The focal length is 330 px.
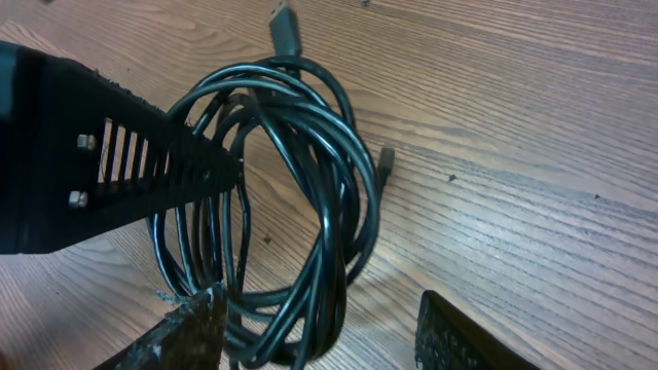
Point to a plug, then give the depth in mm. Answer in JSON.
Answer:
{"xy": [286, 26], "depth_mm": 380}

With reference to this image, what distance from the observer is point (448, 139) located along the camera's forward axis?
28.4 cm

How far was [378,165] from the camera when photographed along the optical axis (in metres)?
0.299

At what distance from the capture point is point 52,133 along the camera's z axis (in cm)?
10.4

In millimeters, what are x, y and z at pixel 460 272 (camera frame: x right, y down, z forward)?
(103, 69, 255)

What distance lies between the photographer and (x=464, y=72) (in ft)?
0.969

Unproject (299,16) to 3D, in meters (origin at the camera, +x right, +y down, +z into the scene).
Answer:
(-0.030, -0.190, 0.379)

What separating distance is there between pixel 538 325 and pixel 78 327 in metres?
0.449

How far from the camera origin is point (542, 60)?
0.903ft

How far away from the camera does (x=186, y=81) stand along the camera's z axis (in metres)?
0.412

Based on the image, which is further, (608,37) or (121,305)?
(121,305)

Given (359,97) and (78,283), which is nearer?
(359,97)

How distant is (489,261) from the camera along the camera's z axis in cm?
25.0

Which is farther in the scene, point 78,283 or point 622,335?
point 78,283

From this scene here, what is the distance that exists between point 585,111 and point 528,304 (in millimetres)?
154

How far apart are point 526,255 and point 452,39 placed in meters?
0.200

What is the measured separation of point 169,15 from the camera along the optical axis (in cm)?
46.0

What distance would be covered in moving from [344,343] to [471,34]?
293mm
